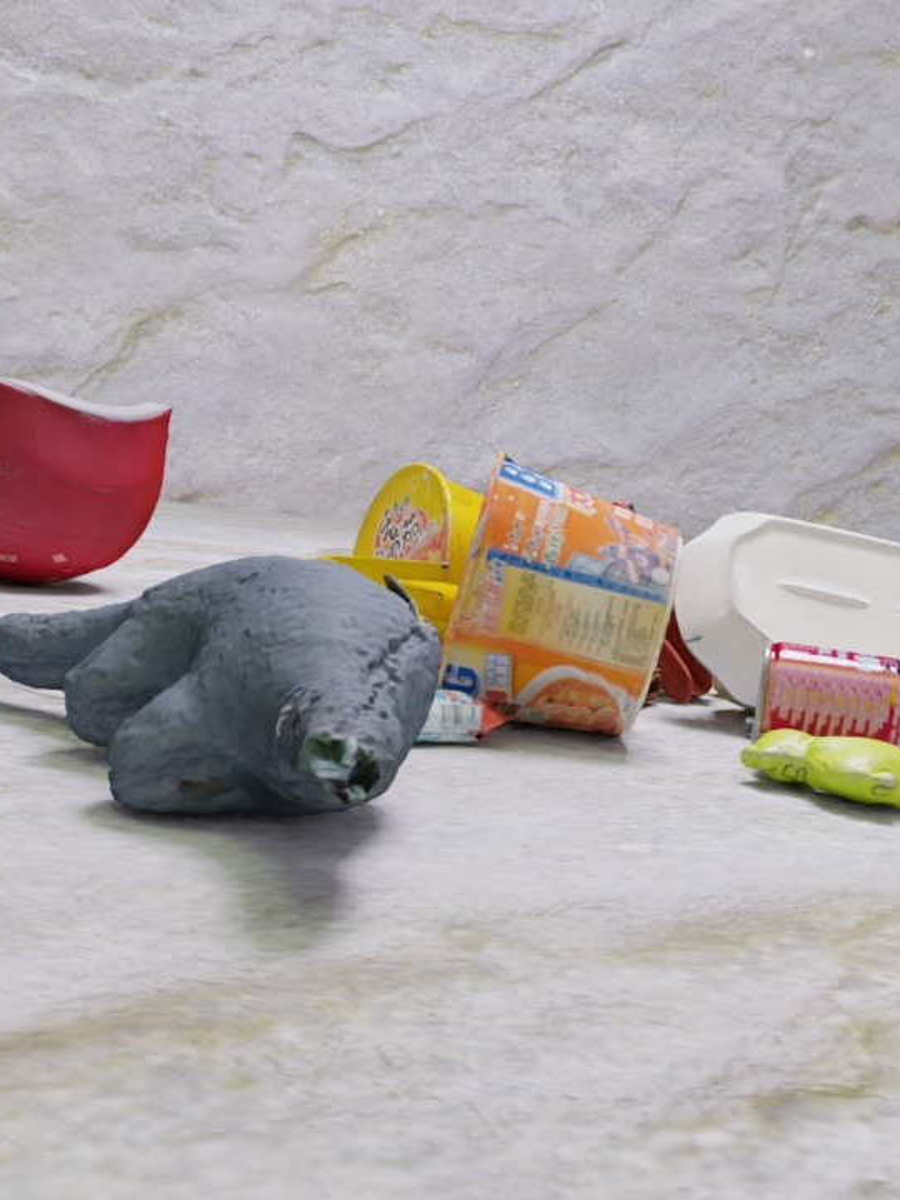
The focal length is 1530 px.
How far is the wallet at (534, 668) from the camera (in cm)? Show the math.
Endpoints: (443, 662), (646, 696)
Real size ≈ 13.2 cm
Size in pixels = sqrt((646 - 443)^2 + (696 - 662)^2) = 206 px
Distance from the camera = focal length * real size / size in pixels = 1530 * 13.2 / 206 = 98.0 cm
